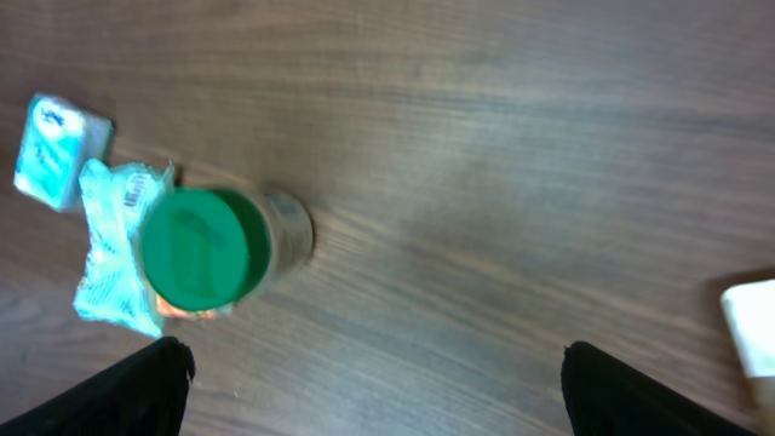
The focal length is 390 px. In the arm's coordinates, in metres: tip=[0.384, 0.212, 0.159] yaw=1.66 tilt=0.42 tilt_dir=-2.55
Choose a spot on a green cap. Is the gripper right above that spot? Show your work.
Green cap: pixel (206, 244)
Spot straight below the gripper: (438, 254)
Gap right in the picture ≈ -0.109 m
Gap up in the picture ≈ 0.014 m
Picture right, in the arm's axes = (cos(yaw), sin(yaw)) = (cos(1.66), sin(1.66)) = (-0.089, 0.996)
Picture up, in the arm's axes = (-sin(yaw), cos(yaw)) = (-0.996, -0.089)
Move = gap right × picture right + gap up × picture up = -0.109 × (-0.089, 0.996) + 0.014 × (-0.996, -0.089) = (-0.004, -0.110) m
Target = tip + move = (0.384, 0.212) + (-0.004, -0.110) = (0.380, 0.102) m
Length of the move = √((-0.004)² + (-0.110)²) = 0.110 m
Lined up (within 0.02 m)? 0.110 ≥ 0.02, so no
